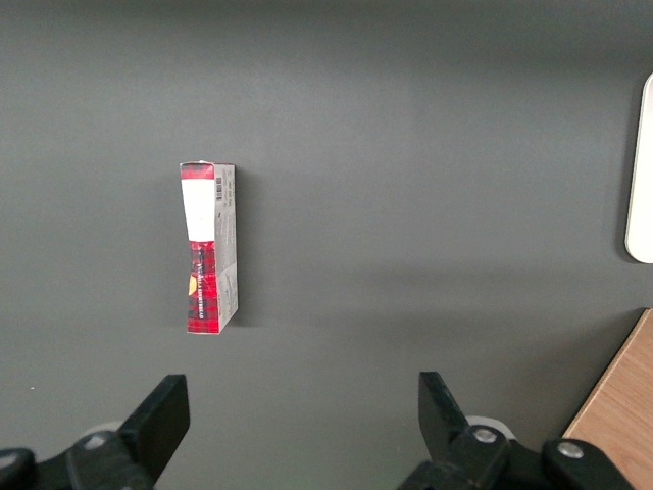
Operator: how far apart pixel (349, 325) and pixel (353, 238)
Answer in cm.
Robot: Taking depth into account, pixel (349, 325) and pixel (353, 238) are 12.6cm apart.
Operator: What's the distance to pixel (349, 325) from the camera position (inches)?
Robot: Relative to the camera, pixel (349, 325) sits at a depth of 22.4in.
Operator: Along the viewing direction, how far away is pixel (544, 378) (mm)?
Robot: Measured from the camera, pixel (544, 378) is 583mm away.
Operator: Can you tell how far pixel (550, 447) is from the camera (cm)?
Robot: Pixel (550, 447) sits 9.4cm from the camera.
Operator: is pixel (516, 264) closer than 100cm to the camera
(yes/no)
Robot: Yes
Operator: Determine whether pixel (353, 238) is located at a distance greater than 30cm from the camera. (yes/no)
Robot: Yes
